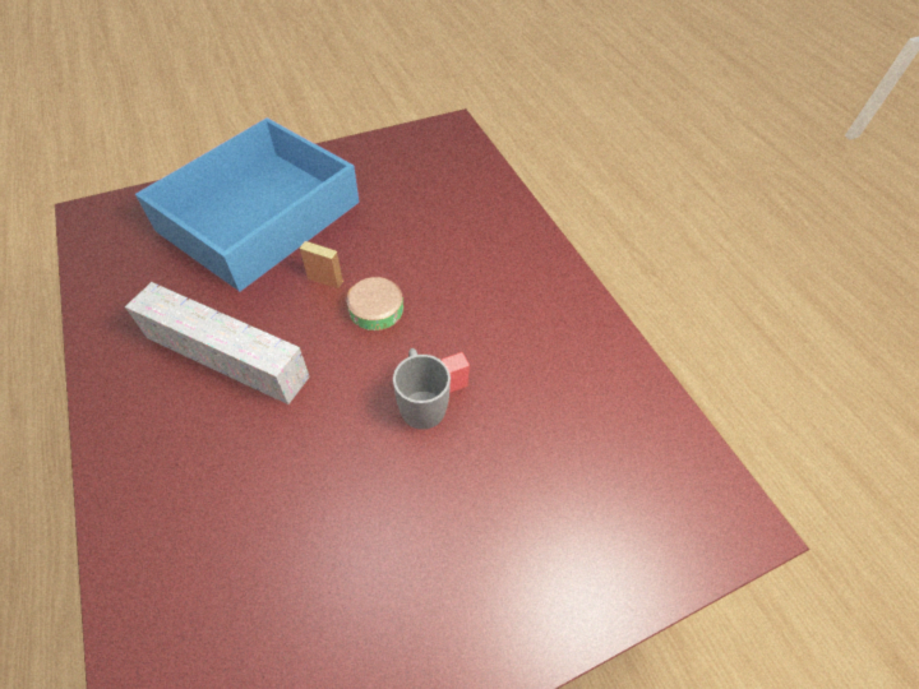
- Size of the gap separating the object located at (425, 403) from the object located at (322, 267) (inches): 8 inches
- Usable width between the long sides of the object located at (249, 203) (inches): 8 inches
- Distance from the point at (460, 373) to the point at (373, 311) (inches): 7 inches
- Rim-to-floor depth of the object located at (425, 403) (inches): 3 inches
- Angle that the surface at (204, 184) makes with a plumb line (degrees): 0°
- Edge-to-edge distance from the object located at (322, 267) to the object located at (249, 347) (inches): 6 inches
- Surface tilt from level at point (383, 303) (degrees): 0°
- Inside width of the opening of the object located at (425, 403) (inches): 3 inches
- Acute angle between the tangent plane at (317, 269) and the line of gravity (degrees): 0°
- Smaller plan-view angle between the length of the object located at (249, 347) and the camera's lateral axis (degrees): 26°
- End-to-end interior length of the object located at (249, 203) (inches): 10 inches
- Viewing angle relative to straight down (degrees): 35°
